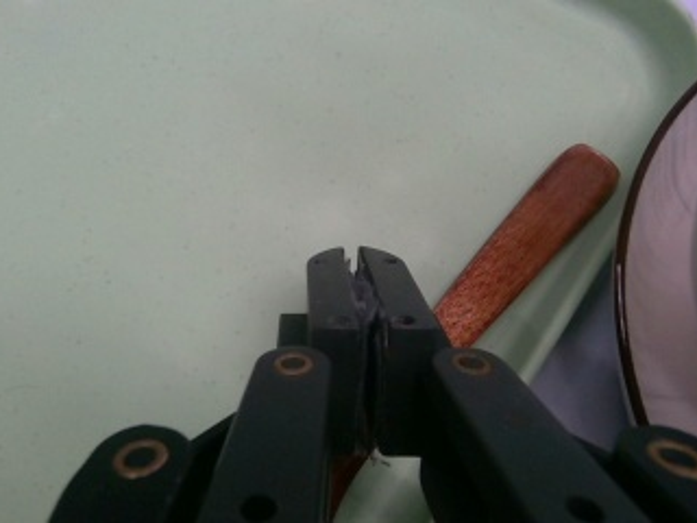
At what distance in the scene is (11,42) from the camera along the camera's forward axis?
0.503ft

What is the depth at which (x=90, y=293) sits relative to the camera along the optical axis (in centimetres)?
12.3

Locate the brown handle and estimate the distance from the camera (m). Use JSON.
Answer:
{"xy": [530, 234], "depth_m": 0.124}

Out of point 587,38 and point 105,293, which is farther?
point 587,38

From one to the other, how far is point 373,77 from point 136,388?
113mm

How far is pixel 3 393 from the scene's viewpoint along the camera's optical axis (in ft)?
0.371

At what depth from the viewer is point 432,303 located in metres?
0.123

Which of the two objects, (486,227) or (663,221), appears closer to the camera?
(663,221)

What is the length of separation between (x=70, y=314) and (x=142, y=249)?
0.083ft

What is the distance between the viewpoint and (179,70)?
0.149 metres

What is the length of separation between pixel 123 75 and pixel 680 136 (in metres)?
0.155

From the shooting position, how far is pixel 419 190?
0.134 m

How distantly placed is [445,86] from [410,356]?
10.1 cm

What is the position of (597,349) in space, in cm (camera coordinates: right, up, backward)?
(6.1, -2.2, -12.2)

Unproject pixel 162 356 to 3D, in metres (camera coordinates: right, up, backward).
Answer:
(-0.048, -0.024, -0.117)

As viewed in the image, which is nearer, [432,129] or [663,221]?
[663,221]

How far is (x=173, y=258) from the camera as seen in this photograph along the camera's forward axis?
0.415 ft

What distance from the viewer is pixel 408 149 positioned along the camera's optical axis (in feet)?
0.456
